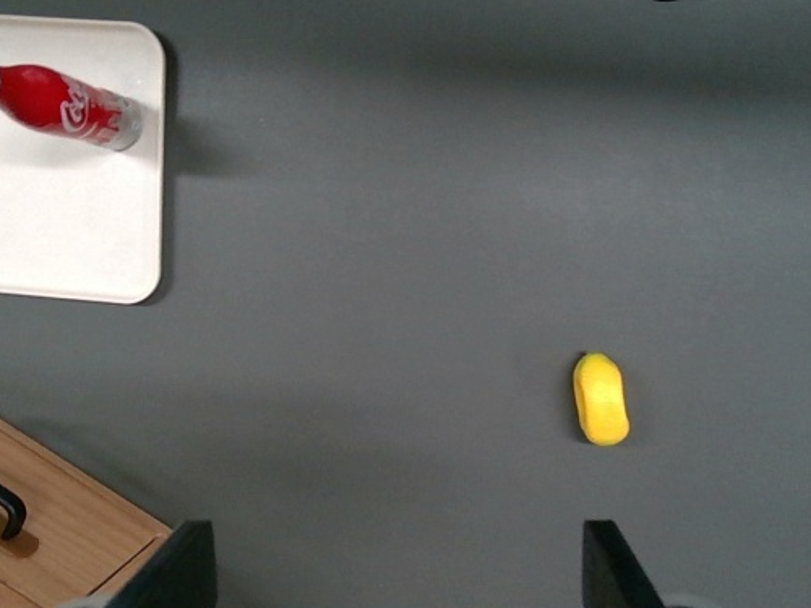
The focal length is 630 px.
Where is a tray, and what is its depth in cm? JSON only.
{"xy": [13, 208], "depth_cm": 61.7}
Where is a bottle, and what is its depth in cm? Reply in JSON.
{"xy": [39, 98], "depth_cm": 47.2}
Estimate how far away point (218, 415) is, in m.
0.630
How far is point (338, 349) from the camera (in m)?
0.613
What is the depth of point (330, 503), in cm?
63.4
